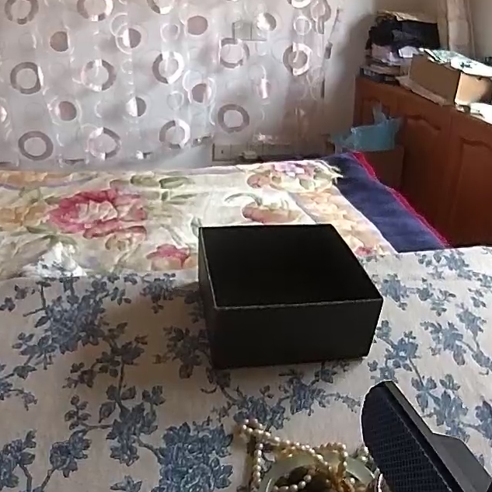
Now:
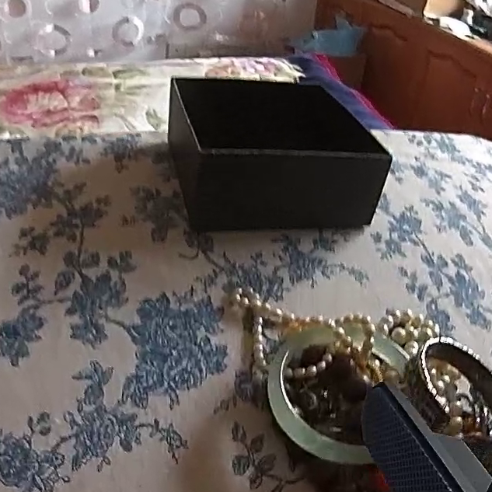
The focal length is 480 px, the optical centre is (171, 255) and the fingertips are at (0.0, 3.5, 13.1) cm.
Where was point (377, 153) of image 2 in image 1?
[369, 298]
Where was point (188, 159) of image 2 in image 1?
[209, 308]
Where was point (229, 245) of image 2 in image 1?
[243, 380]
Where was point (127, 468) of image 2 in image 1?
out of view
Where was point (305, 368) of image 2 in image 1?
[288, 486]
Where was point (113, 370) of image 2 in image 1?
[142, 483]
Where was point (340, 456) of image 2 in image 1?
out of view
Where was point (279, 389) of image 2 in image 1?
out of view
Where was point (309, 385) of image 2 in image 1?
out of view
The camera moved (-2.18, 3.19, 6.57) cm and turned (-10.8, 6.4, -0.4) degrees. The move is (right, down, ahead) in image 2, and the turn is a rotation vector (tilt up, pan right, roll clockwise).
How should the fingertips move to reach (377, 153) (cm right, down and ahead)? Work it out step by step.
In image 1: (369, 298)
Lens distortion: noticeable, but triangulation still works here
Corrected for the turn = (369, 298) rotated by (10.8, -6.4, 0.4) degrees = (309, 208)
Parallax in x = 309 − 377 = -68 px
Pixels from centre = 309 − 171 = 138 px
Depth = (focal length × move right − pixels from centre × move ahead) ÷ parallax = (480 × (-2.18) − 138 × 6.57) ÷ (-68) = (-1046.4 − 906.66) ÷ (-68) = -1953.06 ÷ (-68) = 28.7 cm
Right of the camera ≈ 13.5 cm
Down from the camera ≈ -6.7 cm
Offset = (right, down, depth) − fingertips = (13.5, -6.7, 28.7) − (0.0, 3.5, 13.1) = (13.5, -10.2, 15.6) cm
Between the fingers? no
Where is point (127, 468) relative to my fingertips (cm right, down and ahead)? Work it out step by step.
In image 1: out of view, so can't triangulate
Depth ≈ 17.8 cm
Right of the camera ≈ -1.7 cm
Down from the camera ≈ 8.5 cm
Offset = (right, down, depth) − fingertips = (-1.7, 8.5, 17.8) − (0.0, 3.5, 13.1) = (-1.7, 5.0, 4.7) cm
Between the fingers? no
